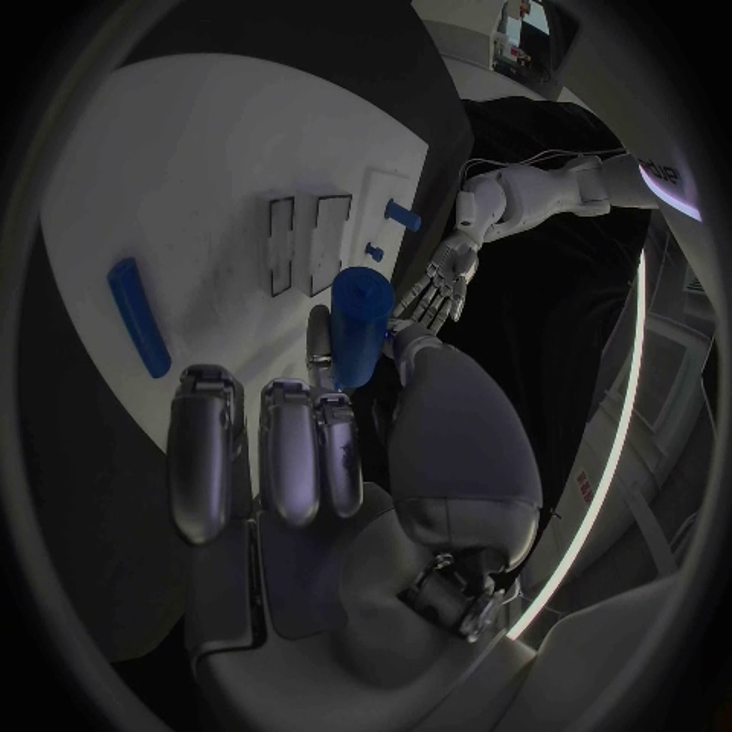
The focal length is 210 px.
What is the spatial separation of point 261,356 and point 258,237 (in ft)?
0.28

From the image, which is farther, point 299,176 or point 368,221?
point 368,221

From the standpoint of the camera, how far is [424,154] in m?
0.24

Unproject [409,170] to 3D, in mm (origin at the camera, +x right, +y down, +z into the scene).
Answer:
(66, -212, 228)

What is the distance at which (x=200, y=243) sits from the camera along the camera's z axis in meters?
0.08

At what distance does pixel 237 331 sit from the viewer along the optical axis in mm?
134

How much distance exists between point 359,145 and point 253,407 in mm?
219

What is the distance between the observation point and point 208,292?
0.10 meters

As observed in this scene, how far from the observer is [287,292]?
163mm

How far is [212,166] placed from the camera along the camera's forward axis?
0.07 m

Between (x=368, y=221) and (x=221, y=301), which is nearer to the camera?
(x=221, y=301)

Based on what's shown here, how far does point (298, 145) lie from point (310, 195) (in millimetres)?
29

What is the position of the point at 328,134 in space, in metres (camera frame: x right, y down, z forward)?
(-0.023, -0.132, 0.111)

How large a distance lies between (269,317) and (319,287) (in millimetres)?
47

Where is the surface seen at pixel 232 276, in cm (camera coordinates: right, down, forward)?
(-8.1, -4.4, 11.1)

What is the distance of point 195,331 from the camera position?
0.337 ft

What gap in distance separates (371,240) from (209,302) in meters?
0.19

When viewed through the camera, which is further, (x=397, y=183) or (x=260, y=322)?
(x=397, y=183)

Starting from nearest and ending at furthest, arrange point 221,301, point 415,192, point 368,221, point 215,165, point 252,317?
point 215,165 < point 221,301 < point 252,317 < point 368,221 < point 415,192

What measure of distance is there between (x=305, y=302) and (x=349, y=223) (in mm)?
77

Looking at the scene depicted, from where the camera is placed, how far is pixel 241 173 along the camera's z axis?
0.08 meters

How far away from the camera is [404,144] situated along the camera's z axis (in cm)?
18.8

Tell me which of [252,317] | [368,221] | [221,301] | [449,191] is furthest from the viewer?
[449,191]
